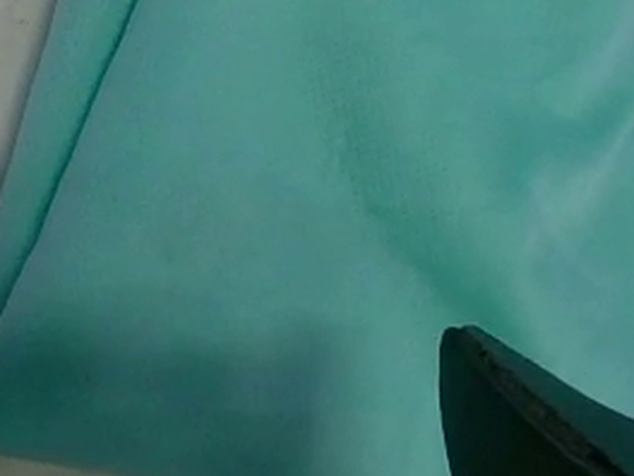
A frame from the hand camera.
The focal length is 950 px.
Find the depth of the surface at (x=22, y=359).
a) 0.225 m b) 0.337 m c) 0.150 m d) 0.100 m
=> c
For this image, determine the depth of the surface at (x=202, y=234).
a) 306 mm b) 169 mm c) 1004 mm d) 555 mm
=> b
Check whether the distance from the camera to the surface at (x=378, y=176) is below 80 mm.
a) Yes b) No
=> b
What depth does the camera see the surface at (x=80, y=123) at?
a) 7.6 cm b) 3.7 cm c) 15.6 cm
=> c
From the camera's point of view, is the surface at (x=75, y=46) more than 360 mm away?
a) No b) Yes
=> a
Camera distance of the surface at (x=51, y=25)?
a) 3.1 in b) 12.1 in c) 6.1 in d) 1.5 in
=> c
